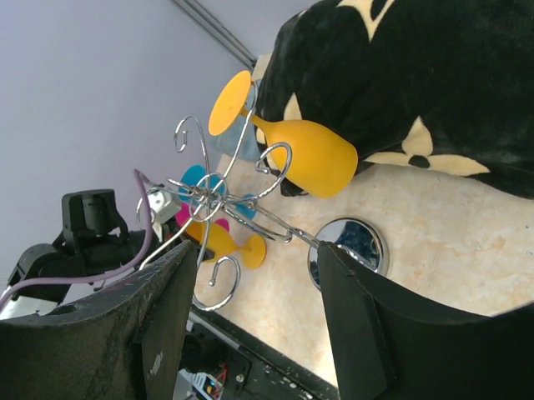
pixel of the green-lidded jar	can't see any green-lidded jar
